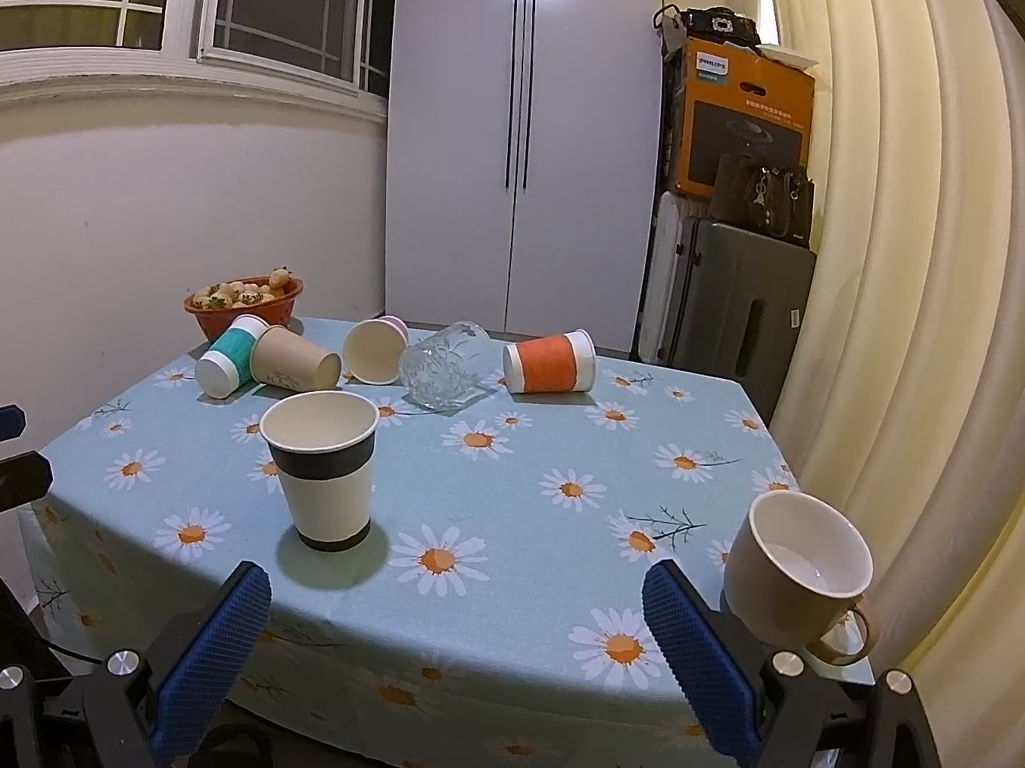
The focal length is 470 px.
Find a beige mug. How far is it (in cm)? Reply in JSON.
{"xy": [776, 593], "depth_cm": 20.4}
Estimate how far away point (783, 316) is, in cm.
99.1
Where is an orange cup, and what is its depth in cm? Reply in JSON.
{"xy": [553, 365], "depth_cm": 48.4}
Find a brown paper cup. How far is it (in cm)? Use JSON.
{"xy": [288, 361], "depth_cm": 46.9}
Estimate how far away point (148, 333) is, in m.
0.782
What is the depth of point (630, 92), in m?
1.183
